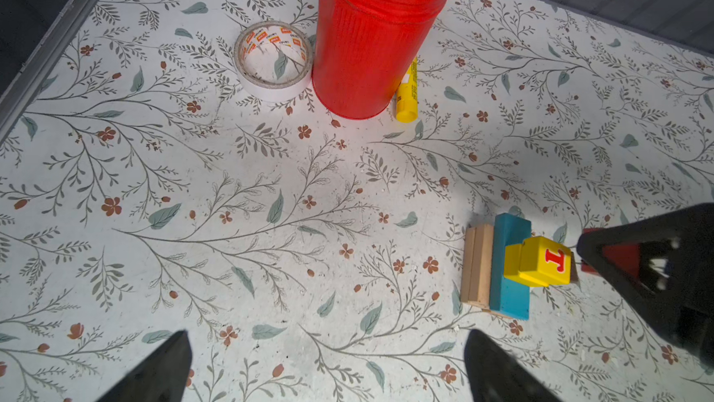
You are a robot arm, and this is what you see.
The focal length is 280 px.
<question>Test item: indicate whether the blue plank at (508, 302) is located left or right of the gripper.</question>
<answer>Right</answer>
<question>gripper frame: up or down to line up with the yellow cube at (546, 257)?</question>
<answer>Down</answer>
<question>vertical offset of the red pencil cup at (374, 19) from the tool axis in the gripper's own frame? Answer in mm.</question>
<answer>101 millimetres up</answer>
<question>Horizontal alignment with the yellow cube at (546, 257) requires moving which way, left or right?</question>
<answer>Right</answer>
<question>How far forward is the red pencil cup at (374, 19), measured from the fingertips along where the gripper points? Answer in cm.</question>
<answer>~18.6 centimetres</answer>
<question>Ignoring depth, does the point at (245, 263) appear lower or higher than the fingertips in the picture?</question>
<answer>Higher</answer>
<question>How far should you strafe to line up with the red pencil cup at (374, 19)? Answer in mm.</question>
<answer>40 millimetres to the right</answer>
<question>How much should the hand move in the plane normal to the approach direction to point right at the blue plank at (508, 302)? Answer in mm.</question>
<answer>168 millimetres to the right, 112 millimetres down</answer>
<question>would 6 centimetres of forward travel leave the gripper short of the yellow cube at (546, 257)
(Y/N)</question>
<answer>Y</answer>
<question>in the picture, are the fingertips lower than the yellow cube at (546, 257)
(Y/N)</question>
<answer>Y</answer>
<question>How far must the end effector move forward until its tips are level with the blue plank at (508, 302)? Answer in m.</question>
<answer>~0.119 metres</answer>
